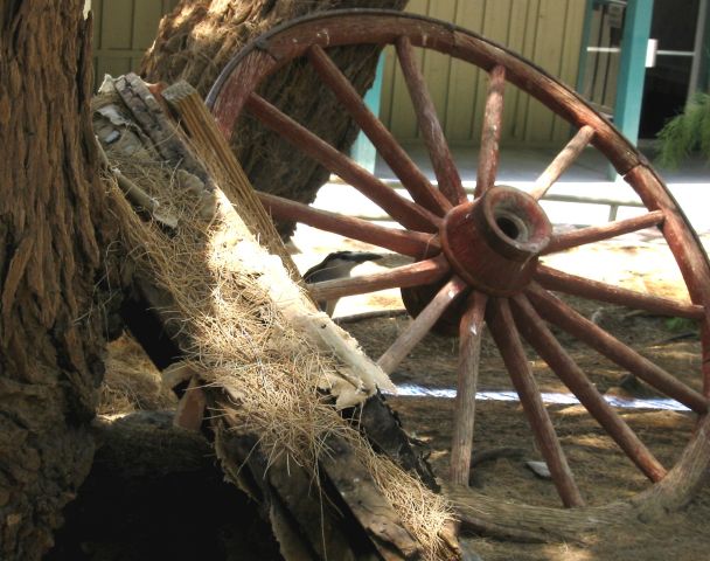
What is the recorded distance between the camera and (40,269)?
2.79m

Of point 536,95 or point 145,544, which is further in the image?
point 536,95

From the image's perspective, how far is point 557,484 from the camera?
428cm

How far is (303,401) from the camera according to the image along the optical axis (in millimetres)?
2986

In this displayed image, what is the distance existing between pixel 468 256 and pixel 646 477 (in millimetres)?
1121

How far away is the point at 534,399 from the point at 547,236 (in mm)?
579

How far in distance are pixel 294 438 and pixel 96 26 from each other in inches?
297

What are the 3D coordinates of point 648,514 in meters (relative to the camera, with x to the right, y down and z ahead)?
(1.02, 0.81, 4.29)

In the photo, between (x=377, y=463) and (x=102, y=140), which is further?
(x=102, y=140)

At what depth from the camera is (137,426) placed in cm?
377

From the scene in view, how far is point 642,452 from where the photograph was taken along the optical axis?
4.49 m

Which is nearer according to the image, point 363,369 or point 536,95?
point 363,369

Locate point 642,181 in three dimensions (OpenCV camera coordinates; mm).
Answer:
(1180, -404, 5082)

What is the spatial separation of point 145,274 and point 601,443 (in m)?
2.52

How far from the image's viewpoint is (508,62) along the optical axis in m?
5.09

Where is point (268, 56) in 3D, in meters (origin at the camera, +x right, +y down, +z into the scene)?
(-0.32, -0.81, 4.52)

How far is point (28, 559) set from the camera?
2949 millimetres

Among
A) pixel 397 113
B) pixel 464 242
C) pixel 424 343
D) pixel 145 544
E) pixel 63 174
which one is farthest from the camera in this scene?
pixel 397 113

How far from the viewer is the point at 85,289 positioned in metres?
3.02

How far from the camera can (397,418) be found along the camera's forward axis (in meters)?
3.13

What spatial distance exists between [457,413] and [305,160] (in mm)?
1489

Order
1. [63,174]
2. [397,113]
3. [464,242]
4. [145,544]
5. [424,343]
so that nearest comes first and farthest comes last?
[63,174]
[145,544]
[464,242]
[424,343]
[397,113]

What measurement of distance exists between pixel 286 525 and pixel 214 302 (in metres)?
0.66
